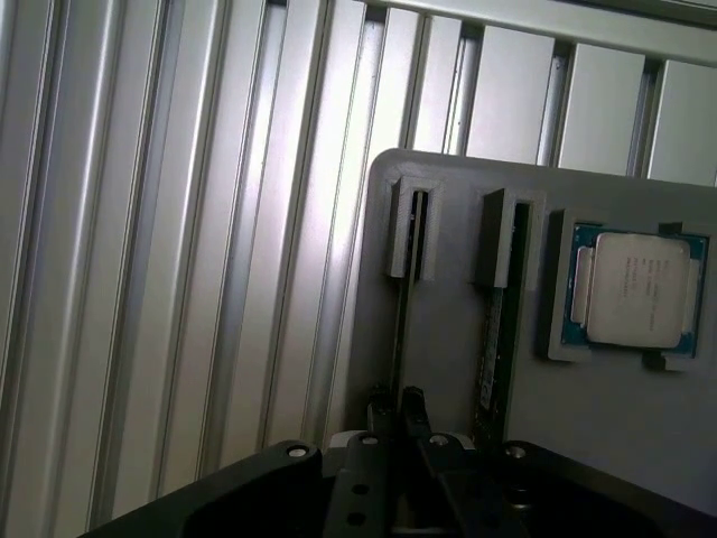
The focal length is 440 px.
Q: From the camera, how far is the surface at (230, 480)? Give it in mm. Return JSON.
A: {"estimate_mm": 87}
Q: What is the depth value of the surface at (143, 437)? Give it in mm. Return JSON.
A: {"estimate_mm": 174}
Q: The surface at (447, 16) — depth? Give it in mm. Return JSON.
A: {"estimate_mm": 178}
Q: depth from camera for the surface at (434, 358)
Give it in mm. Return JSON.
A: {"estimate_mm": 174}
Q: Distance, the surface at (434, 358) to the surface at (230, 480)? Give it in mm. Return JSON.
A: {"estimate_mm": 103}
Q: Judge whether the surface at (61, 36) lies more than 70 mm away from the camera. Return JSON.
A: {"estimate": true}
